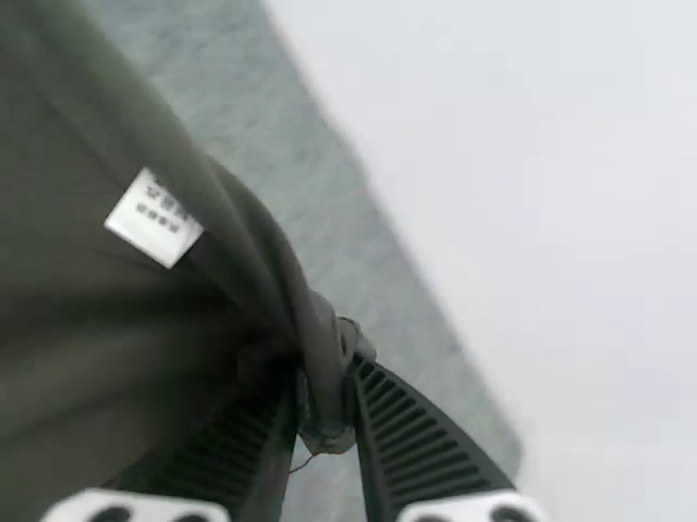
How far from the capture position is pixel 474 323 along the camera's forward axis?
0.57 metres

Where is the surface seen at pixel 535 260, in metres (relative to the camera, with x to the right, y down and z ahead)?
(0.169, -0.001, 0.473)

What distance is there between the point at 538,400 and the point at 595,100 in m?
0.37

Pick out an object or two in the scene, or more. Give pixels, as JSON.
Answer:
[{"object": "white label", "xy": [155, 216]}]

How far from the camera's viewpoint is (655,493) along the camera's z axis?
0.54m

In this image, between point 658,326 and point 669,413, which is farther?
point 669,413

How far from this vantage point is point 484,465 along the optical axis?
8.6 centimetres

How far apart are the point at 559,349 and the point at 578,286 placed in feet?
0.31

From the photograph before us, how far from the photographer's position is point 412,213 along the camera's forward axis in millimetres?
512

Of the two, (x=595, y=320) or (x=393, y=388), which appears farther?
(x=595, y=320)

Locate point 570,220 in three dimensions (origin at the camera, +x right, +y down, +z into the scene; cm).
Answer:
(18.3, -3.6, 42.8)

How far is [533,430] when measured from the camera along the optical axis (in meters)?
0.63

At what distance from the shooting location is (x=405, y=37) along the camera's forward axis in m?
0.41

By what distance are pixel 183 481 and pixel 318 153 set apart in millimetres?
385

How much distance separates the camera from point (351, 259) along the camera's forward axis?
453mm

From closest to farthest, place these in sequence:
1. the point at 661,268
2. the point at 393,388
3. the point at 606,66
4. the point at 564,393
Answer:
the point at 393,388 → the point at 606,66 → the point at 661,268 → the point at 564,393

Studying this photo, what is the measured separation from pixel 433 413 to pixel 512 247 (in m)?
0.40

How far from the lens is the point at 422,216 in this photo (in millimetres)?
504
